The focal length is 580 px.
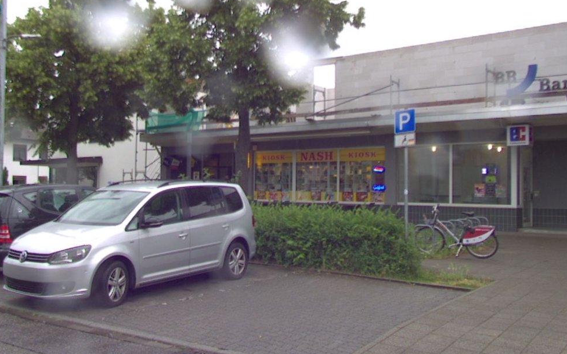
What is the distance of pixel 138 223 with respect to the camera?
7.83 m

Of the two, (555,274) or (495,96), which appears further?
(495,96)

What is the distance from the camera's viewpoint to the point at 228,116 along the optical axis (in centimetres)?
1647

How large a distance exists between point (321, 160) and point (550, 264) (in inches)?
481

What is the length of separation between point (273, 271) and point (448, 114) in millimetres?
10412

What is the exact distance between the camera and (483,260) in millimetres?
12696

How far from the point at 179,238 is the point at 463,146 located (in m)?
14.3

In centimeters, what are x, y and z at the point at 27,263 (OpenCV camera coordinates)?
(-326, 107, 707)

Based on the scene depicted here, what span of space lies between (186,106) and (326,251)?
888 centimetres

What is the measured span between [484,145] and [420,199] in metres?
3.56

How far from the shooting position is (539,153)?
20459 millimetres

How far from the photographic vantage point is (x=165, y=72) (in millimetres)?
15863

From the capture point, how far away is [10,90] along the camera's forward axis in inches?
758

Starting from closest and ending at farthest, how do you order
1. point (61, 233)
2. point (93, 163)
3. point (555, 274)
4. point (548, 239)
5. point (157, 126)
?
point (61, 233), point (555, 274), point (548, 239), point (157, 126), point (93, 163)

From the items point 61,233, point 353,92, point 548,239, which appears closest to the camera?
point 61,233

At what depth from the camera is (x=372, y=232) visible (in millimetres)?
10279

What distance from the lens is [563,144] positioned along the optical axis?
20.1m

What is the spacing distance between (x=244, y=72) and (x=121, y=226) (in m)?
11.0

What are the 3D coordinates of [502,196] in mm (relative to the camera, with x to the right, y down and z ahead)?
(6995, 592, 19703)

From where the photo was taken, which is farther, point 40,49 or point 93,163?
point 93,163

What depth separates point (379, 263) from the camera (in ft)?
33.6

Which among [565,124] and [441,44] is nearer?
[565,124]

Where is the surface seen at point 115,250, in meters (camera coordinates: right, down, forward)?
(-2.20, 0.93, 7.38)
